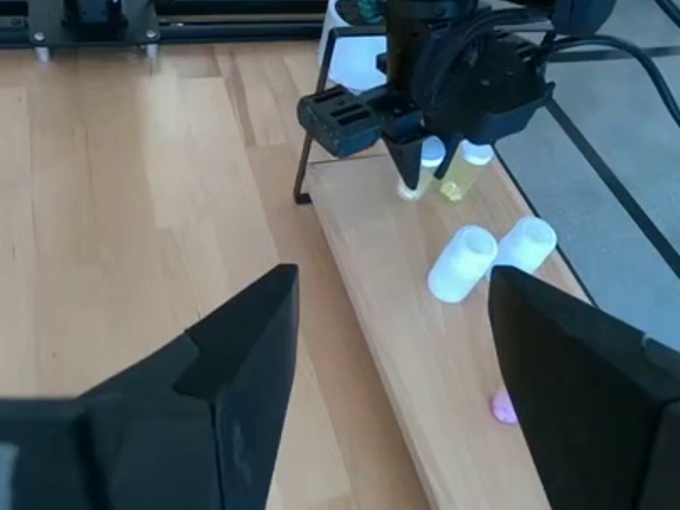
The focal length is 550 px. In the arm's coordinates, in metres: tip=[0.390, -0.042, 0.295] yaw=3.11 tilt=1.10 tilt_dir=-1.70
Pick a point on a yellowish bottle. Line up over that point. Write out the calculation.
Yellowish bottle: pixel (451, 187)
Spot straight below the gripper: below the image
Error right in the image ≈ 0.135 m
Error up in the image ≈ 0.274 m
Image right, in the arm's axes = (cos(yaw), sin(yaw)) = (cos(3.11), sin(3.11)) = (-1.000, 0.032)
Image up, in the arm's axes = (-sin(yaw), cos(yaw)) = (-0.032, -1.000)
Move = error right × image right + error up × image up = 0.135 × (-1.000, 0.032) + 0.274 × (-0.032, -1.000) = (-0.144, -0.270) m
Goal = tip + move = (0.390, -0.042) + (-0.144, -0.270) = (0.246, -0.312) m
Length of the move = √((-0.144)² + (-0.270)²) = 0.306 m
Already lined up (within 0.02 m)? 0.306 ≥ 0.02, so no
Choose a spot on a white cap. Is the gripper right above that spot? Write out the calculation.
White cap: pixel (482, 157)
Spot straight below the gripper: below the image
Error right in the image ≈ 0.145 m
Error up in the image ≈ 0.268 m
Image right, in the arm's axes = (cos(yaw), sin(yaw)) = (cos(3.11), sin(3.11)) = (-1.000, 0.032)
Image up, in the arm's axes = (-sin(yaw), cos(yaw)) = (-0.032, -1.000)
Move = error right × image right + error up × image up = 0.145 × (-1.000, 0.032) + 0.268 × (-0.032, -1.000) = (-0.154, -0.263) m
Goal = tip + move = (0.390, -0.042) + (-0.154, -0.263) = (0.236, -0.305) m
Length of the move = √((-0.154)² + (-0.263)²) = 0.305 m
Lined up (within 0.02 m)? 0.305 ≥ 0.02, so no
